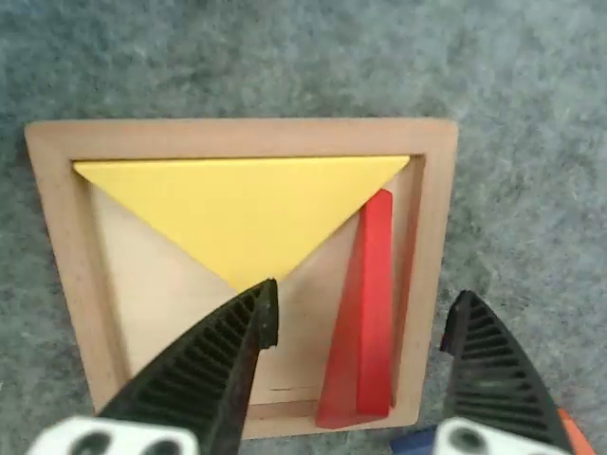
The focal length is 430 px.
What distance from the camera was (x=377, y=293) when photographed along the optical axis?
13.4 centimetres

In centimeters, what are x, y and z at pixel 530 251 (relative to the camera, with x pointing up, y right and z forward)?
(-0.9, 7.9, 15.7)

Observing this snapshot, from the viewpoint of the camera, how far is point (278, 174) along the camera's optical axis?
124 mm

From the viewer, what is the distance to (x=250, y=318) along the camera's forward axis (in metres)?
0.109

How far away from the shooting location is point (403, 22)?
0.122 m

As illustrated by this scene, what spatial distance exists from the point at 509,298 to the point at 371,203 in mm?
73

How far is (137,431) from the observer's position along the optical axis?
0.235ft

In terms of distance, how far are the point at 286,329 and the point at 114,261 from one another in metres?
0.063

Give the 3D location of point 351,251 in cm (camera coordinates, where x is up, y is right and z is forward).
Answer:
(-0.8, 1.3, 14.5)

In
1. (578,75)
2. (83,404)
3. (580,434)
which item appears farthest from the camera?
(580,434)

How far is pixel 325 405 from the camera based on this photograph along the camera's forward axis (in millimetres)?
158

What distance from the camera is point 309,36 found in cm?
12.0

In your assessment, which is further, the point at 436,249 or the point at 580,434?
the point at 580,434

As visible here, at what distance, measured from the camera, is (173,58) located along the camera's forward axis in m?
0.119

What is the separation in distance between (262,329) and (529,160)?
10.3cm

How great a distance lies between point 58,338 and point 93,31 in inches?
4.02

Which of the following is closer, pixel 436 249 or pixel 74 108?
pixel 74 108

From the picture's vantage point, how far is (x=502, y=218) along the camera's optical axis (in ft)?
0.492

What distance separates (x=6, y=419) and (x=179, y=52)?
0.151 m

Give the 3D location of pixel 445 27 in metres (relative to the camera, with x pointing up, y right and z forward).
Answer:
(0.057, 0.038, 0.123)

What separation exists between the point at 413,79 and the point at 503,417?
93 millimetres

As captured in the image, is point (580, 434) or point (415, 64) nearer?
point (415, 64)

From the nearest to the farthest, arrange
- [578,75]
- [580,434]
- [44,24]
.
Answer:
[44,24] → [578,75] → [580,434]
